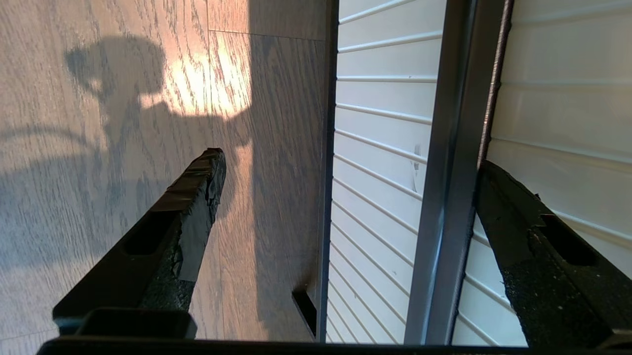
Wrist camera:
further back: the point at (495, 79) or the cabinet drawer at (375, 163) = the cabinet drawer at (375, 163)
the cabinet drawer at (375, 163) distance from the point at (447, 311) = 10.1 cm
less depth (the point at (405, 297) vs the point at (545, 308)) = the point at (545, 308)
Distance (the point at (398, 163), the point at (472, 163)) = 6.7 cm
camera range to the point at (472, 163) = 12.5 cm
